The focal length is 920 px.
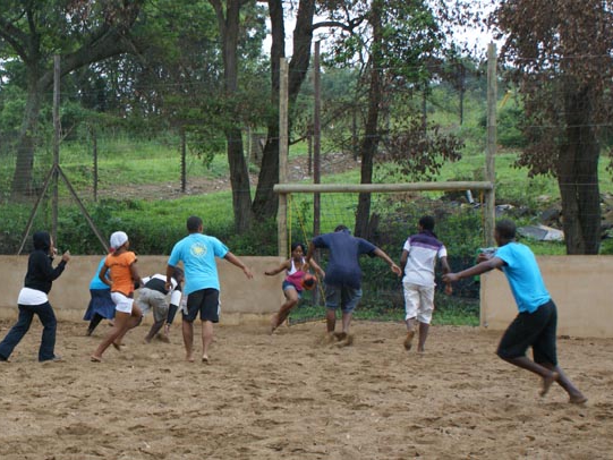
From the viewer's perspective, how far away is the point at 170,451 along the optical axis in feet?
21.0

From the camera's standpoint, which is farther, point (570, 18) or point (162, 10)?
point (162, 10)

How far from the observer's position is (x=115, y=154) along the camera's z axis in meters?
15.7

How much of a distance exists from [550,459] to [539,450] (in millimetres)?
227

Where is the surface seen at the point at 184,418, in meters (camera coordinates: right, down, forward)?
(-0.99, 1.52, 7.42)

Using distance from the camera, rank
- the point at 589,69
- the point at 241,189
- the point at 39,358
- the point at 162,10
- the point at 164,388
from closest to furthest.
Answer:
the point at 164,388 → the point at 39,358 → the point at 589,69 → the point at 241,189 → the point at 162,10

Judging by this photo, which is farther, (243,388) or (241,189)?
(241,189)

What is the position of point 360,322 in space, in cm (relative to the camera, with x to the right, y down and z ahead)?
(84, 142, 1423)

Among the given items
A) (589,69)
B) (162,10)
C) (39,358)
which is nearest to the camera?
(39,358)

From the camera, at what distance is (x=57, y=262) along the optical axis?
591 inches

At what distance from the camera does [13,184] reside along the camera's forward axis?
15.3 meters

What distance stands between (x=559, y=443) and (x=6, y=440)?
3992 millimetres

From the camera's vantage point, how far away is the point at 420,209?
50.7 feet

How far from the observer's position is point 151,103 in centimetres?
1699

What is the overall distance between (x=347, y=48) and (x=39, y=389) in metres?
9.55

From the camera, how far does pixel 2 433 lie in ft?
22.7

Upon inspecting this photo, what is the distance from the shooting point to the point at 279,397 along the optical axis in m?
8.31

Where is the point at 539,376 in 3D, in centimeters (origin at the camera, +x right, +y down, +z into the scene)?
(227, 143, 899)

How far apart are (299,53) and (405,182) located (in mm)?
5093

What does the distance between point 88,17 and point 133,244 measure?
7.19 metres

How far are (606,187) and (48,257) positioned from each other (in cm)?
1134

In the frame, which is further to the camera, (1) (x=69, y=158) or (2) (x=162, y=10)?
(2) (x=162, y=10)

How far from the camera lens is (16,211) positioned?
1539 cm
